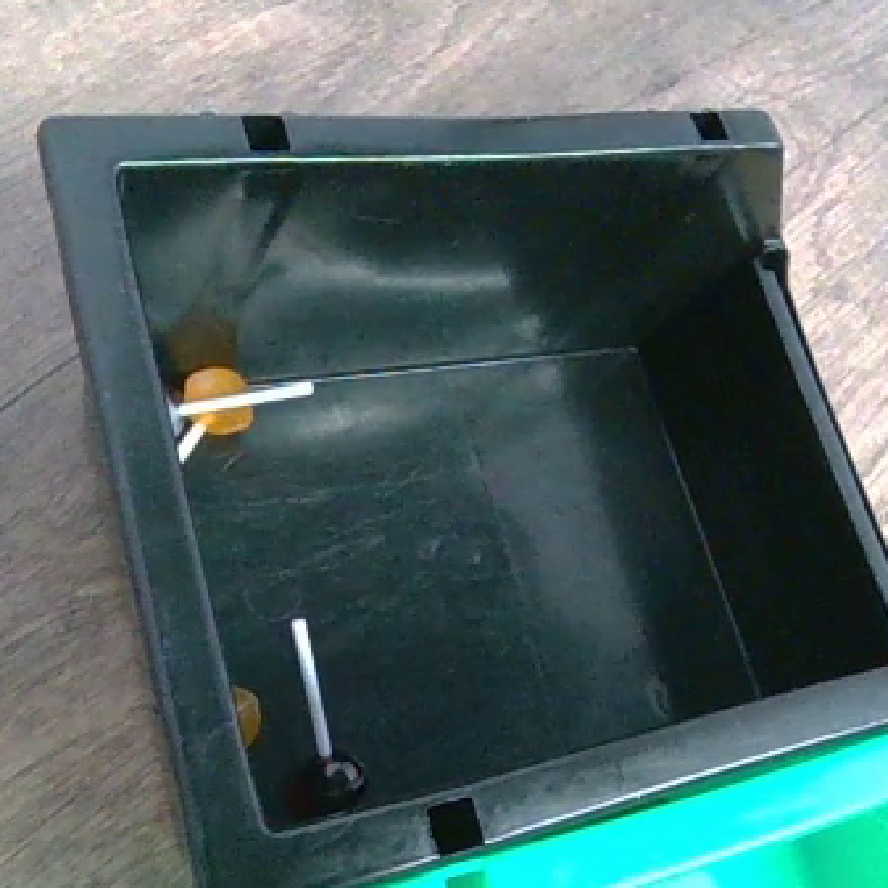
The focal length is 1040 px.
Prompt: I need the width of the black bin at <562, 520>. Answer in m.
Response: 0.12 m

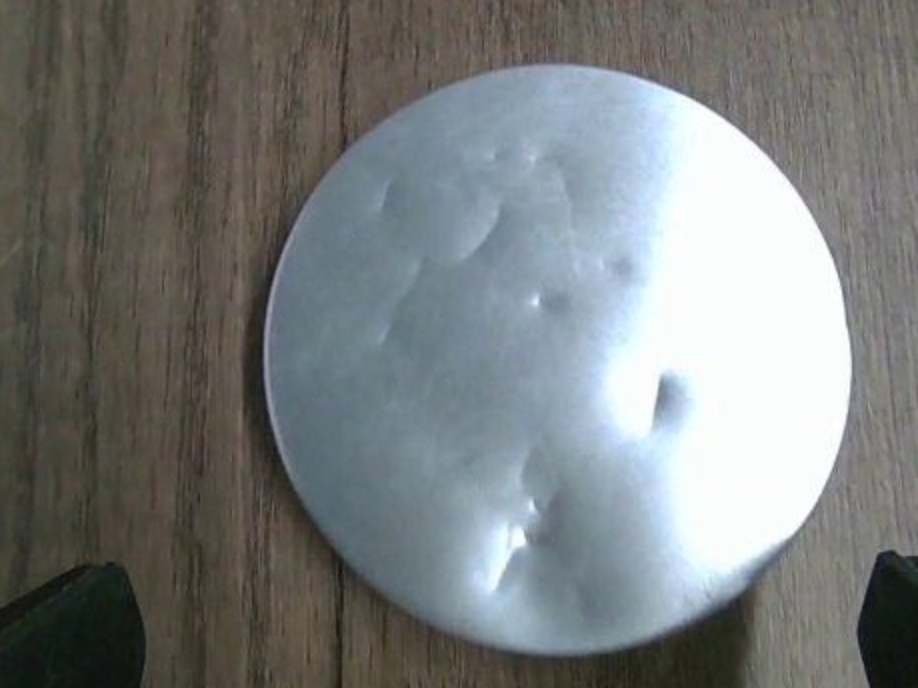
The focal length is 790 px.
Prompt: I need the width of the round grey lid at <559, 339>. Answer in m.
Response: 0.08 m

